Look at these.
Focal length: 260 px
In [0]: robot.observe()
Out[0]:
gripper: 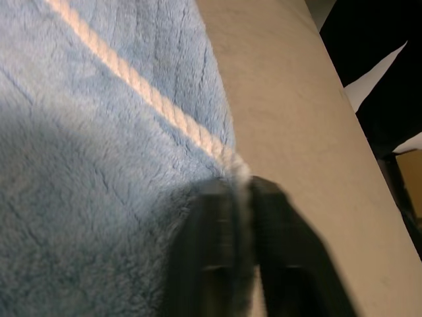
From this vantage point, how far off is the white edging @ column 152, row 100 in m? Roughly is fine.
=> 0.11
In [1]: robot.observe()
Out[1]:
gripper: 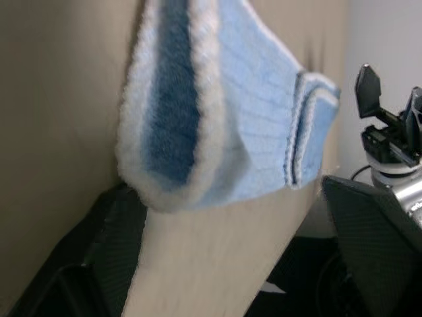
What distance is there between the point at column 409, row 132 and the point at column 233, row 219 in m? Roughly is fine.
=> 0.21
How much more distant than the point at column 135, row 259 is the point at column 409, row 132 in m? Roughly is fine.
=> 0.18
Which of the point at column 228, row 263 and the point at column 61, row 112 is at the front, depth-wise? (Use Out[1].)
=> point at column 61, row 112
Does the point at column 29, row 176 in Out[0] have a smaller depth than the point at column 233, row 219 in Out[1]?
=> yep
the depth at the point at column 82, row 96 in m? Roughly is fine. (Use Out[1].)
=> 0.07
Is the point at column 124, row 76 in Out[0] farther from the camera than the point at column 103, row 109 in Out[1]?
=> yep
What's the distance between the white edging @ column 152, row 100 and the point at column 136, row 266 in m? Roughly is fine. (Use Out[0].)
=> 0.06
